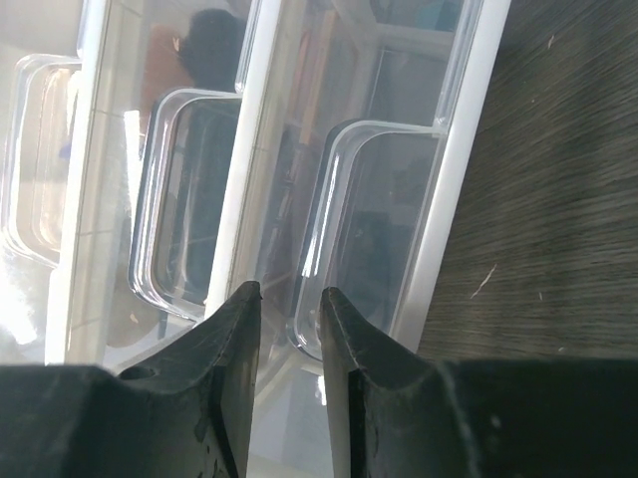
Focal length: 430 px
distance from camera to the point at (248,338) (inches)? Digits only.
4.3

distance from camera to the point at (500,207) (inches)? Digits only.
9.0

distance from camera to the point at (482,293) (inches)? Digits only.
9.0

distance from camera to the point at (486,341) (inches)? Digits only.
8.6

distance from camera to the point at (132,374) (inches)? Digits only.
2.8

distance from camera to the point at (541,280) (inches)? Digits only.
7.5

